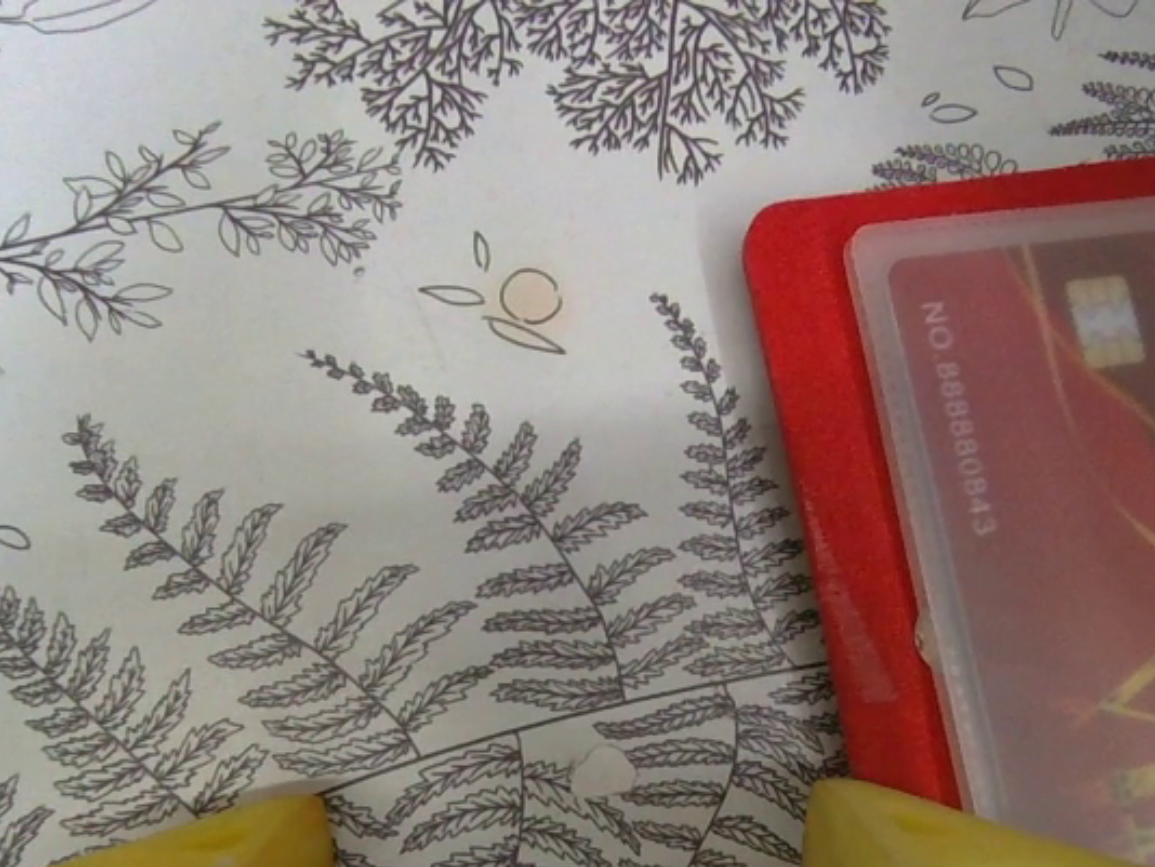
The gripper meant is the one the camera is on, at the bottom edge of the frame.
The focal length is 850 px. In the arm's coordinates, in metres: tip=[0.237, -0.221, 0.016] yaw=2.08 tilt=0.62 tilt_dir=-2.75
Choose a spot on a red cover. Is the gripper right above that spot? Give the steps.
Red cover: at (797, 275)
Going straight down, the gripper lands at: (566, 822)
Offset right in the picture: about 0.028 m
Offset up in the picture: about 0.064 m
Picture right, in the arm's axes = (cos(yaw), sin(yaw)) = (cos(2.08), sin(2.08)) = (-0.487, 0.873)
Picture up, in the arm's axes = (-sin(yaw), cos(yaw)) = (-0.873, -0.487)
Move = offset right * picture right + offset up * picture up = 0.028 * (-0.487, 0.873) + 0.064 * (-0.873, -0.487) = (-0.070, -0.007) m
Goal = tip + move = (0.237, -0.221) + (-0.070, -0.007) = (0.167, -0.228) m
Distance to move = sqrt((-0.070)^2 + (-0.007)^2) = 0.070 m
Lined up (within 0.02 m)? 0.070 >= 0.02, so no
